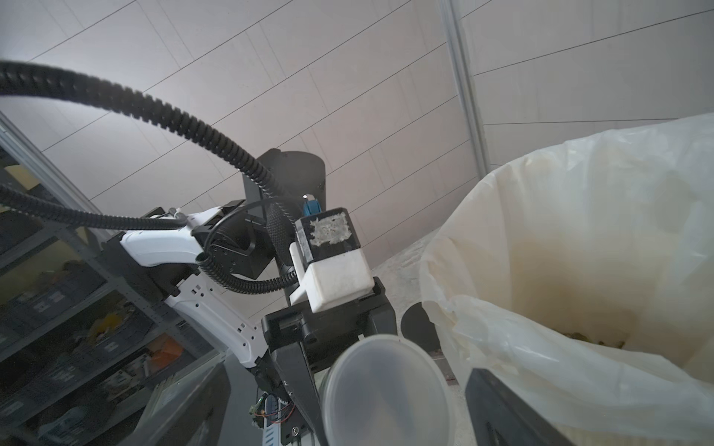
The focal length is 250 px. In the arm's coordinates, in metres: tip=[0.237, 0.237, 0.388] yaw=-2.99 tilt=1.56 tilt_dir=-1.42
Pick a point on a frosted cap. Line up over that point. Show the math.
Frosted cap: at (386, 389)
Where the gripper would land: (361, 400)
Error right in the picture ≈ 0.009 m
Error up in the picture ≈ 0.005 m
Picture right, in the arm's axes = (cos(yaw), sin(yaw)) = (cos(-2.99), sin(-2.99)) = (-0.989, -0.151)
Picture up, in the arm's axes = (-sin(yaw), cos(yaw)) = (0.151, -0.989)
Move = error right * picture right + error up * picture up = 0.009 * (-0.989, -0.151) + 0.005 * (0.151, -0.989) = (-0.008, -0.006) m
New position = tip + move = (0.237, 0.237) + (-0.008, -0.006) = (0.229, 0.231) m
Length of the move = sqrt((-0.008)^2 + (-0.006)^2) = 0.010 m
Lined up already (within 0.02 m)? 0.010 < 0.02, so yes
